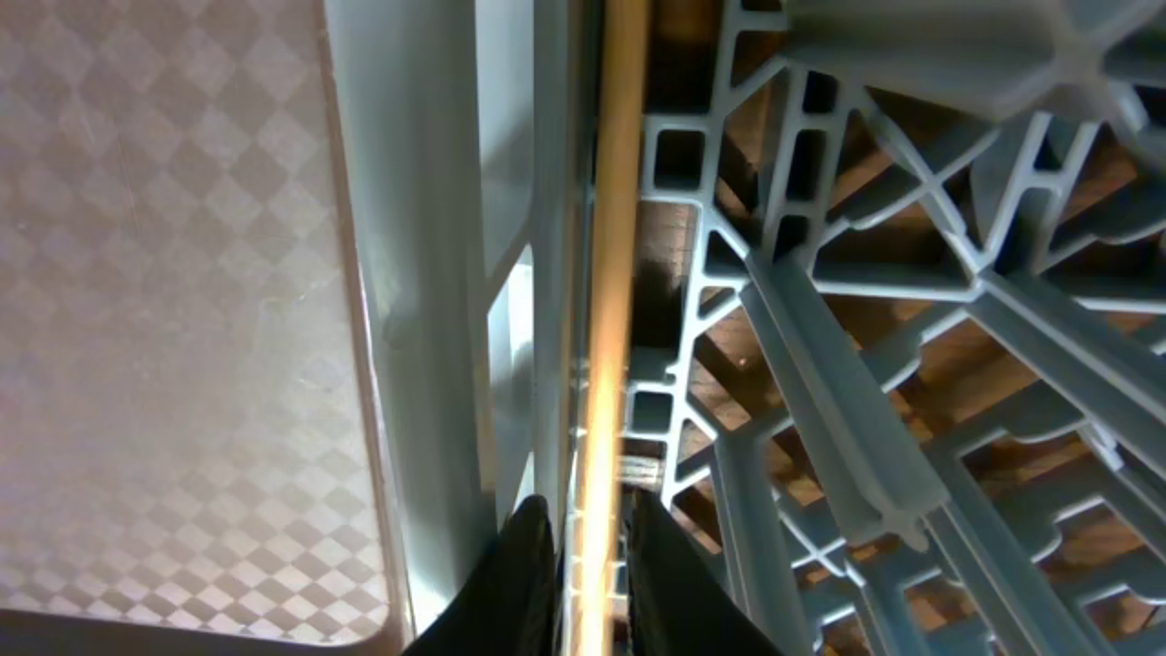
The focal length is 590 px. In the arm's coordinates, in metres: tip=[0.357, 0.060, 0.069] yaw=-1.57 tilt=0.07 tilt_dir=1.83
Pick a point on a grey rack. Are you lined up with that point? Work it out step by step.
Grey rack: at (875, 420)
Where the gripper would land: (592, 379)
Error right in the picture: about 0.041 m
Error up in the picture: about 0.024 m (measured parallel to the ground, though from here the point appears below the landing spot)
Picture right, in the arm's axes = (cos(yaw), sin(yaw)) = (cos(-1.57), sin(-1.57)) = (0.001, -1.000)
Picture up, in the arm's axes = (-sin(yaw), cos(yaw)) = (1.000, 0.001)
Move = error right * picture right + error up * picture up = 0.041 * (0.001, -1.000) + 0.024 * (1.000, 0.001) = (0.024, -0.041) m
New position = tip + move = (0.357, 0.060) + (0.024, -0.041) = (0.381, 0.019) m
Length of the move = sqrt(0.024^2 + (-0.041)^2) = 0.048 m
Lined up (within 0.02 m)? 0.048 >= 0.02, so no
